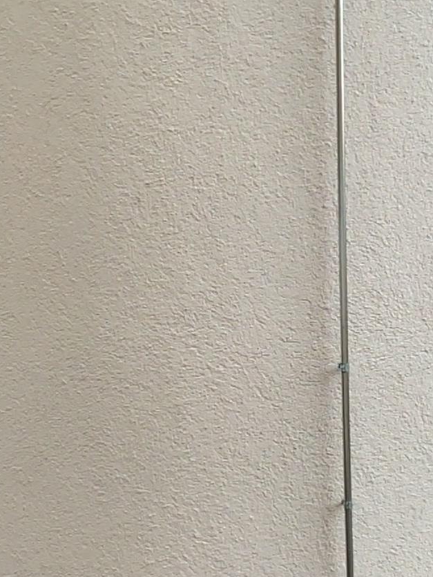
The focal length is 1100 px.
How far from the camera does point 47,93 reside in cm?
341

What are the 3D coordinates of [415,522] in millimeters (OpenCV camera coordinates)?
(594, 701, 3244)

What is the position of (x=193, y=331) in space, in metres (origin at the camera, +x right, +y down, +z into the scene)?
(-0.07, 0.13, 3.26)

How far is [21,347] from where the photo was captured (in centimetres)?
350

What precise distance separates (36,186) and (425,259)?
1211mm

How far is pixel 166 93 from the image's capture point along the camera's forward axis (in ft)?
10.7

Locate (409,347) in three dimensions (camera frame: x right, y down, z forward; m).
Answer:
(0.57, 0.17, 3.23)

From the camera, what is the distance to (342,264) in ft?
10.4

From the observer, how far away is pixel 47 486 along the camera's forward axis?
3464 millimetres

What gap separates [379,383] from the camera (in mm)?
3199

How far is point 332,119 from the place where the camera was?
319cm

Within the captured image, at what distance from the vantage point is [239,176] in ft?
10.6

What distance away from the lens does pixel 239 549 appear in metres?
3.24
